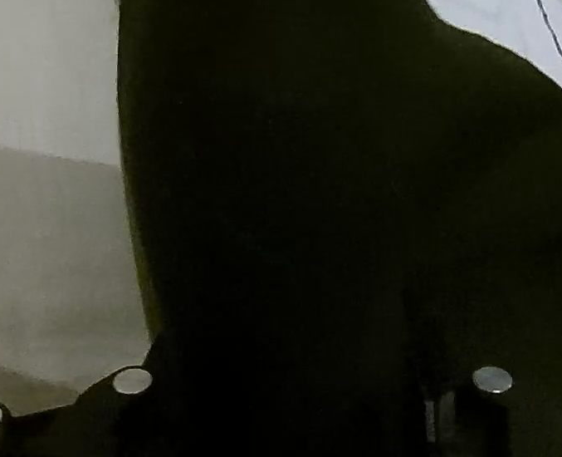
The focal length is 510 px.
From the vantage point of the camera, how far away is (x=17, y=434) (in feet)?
0.226

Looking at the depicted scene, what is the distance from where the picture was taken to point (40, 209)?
0.359 feet

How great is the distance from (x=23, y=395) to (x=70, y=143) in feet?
0.202

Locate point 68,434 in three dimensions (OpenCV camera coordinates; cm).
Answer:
(-3.3, 3.3, 7.0)

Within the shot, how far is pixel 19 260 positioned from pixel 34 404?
3.2 cm

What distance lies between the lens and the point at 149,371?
8.8 centimetres

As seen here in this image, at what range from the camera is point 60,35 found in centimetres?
12.0

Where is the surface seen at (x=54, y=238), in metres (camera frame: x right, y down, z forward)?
(-0.053, 0.004, 0.111)

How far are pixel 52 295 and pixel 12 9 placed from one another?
2.90 inches

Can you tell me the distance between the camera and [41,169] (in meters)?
0.112

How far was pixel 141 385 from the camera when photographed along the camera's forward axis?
84 mm

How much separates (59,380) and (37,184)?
4.5cm

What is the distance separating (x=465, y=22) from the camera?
33.0cm

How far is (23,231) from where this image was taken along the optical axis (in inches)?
4.17

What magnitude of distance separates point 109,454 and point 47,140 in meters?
0.078

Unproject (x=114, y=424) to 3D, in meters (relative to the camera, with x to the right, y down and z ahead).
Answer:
(-0.026, 0.032, 0.074)

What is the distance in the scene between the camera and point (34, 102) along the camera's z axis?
0.370 ft
